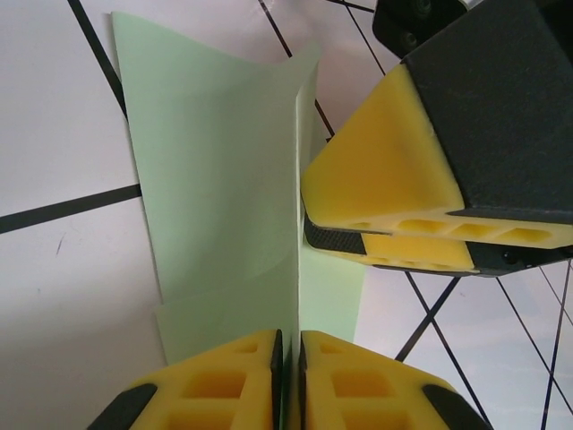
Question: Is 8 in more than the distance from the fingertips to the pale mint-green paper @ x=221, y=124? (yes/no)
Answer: yes

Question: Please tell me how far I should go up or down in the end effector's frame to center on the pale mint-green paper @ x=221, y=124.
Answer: 1.7 in up

